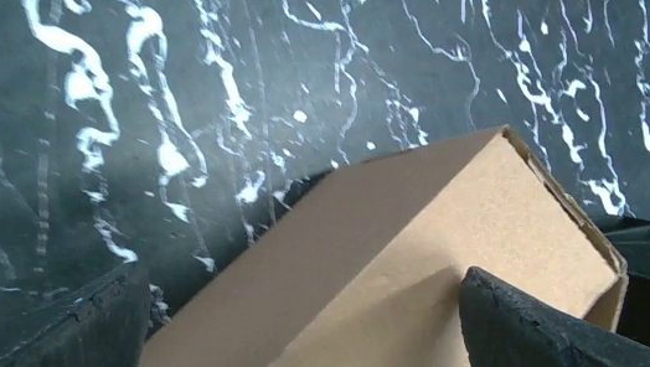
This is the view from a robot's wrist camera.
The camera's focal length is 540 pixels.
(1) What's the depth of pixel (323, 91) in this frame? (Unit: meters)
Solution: 0.331 meters
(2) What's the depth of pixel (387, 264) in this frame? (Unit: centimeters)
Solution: 14.6 centimeters
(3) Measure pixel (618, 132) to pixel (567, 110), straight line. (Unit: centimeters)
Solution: 4.8 centimeters
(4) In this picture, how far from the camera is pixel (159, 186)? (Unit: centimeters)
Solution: 30.1 centimeters
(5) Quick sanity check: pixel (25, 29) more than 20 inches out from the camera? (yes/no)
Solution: No
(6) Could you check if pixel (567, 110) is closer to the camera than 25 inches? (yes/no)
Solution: Yes
